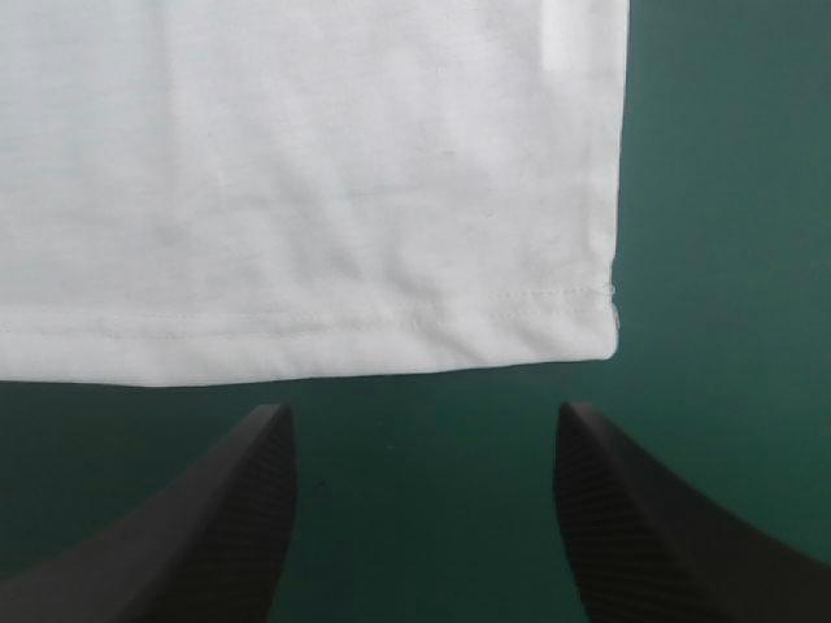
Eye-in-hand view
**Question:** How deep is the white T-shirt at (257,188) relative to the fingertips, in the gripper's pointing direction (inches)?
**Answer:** The white T-shirt at (257,188): 3.3 inches.

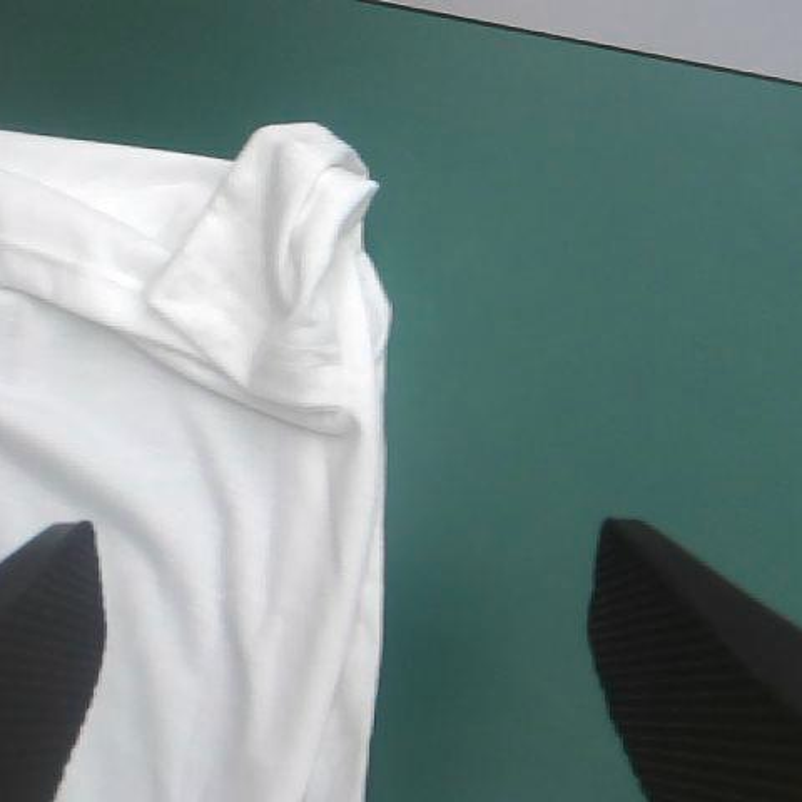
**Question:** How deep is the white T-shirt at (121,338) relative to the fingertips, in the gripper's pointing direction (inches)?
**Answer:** The white T-shirt at (121,338): 8.7 inches.

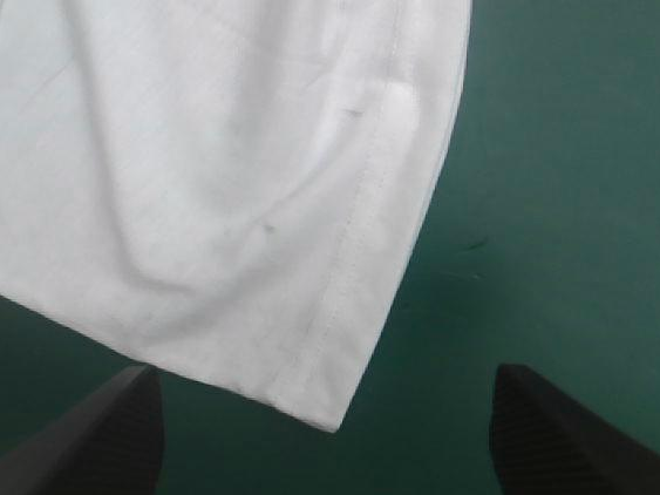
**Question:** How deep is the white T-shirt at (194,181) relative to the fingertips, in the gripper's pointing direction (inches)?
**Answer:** The white T-shirt at (194,181): 3.8 inches.

